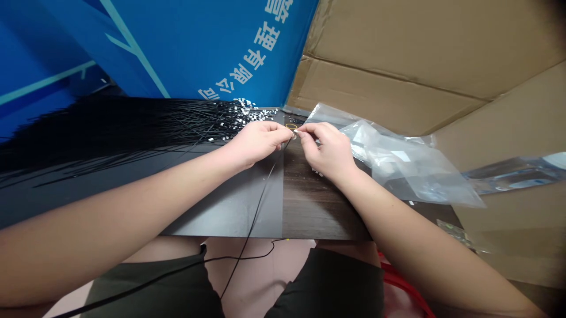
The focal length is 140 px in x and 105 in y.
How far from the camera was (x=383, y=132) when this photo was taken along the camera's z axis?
1.369ft

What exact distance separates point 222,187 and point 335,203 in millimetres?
215

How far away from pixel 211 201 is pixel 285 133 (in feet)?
0.63

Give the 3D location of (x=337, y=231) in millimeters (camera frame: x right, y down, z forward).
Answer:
(98, 155, 231)

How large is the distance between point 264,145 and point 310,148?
0.08 meters

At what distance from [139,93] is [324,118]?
460 mm

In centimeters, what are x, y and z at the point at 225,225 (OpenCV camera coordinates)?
(-7.7, 12.8, 21.0)

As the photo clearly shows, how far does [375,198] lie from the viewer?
211mm

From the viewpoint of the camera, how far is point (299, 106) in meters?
0.43

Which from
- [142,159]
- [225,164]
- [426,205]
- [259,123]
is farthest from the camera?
[426,205]

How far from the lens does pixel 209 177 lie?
17.8 centimetres

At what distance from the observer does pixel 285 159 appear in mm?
319

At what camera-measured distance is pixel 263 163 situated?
1.014 feet

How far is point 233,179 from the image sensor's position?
0.27 metres

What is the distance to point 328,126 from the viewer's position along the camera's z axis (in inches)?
8.89

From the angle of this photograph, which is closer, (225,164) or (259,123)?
(225,164)

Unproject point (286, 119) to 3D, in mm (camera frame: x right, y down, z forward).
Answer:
(28, -166, 436)

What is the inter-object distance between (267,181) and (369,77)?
0.39 m

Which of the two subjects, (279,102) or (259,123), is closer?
(259,123)

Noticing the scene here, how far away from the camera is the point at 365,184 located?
22.0 cm

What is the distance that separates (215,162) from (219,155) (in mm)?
13

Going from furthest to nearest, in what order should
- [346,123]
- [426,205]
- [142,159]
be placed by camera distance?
[346,123]
[426,205]
[142,159]
